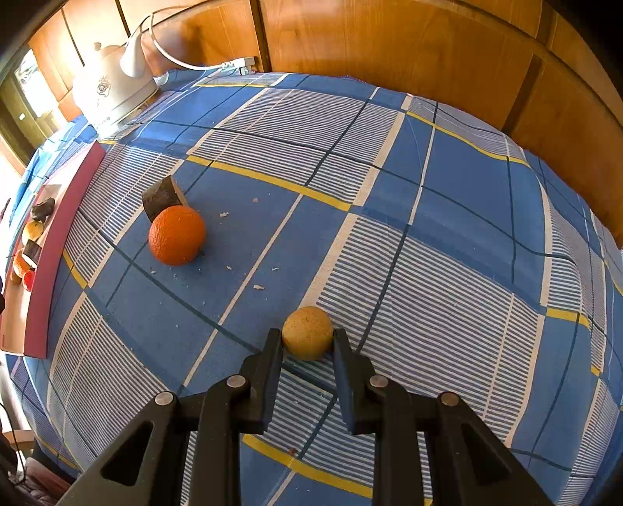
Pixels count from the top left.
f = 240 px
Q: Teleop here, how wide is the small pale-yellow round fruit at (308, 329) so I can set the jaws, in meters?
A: 0.024 meters
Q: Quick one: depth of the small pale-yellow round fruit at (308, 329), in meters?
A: 0.110 meters
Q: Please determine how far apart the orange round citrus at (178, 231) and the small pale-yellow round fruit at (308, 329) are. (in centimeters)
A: 9.2 centimeters
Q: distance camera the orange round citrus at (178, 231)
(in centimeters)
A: 12.5 centimeters
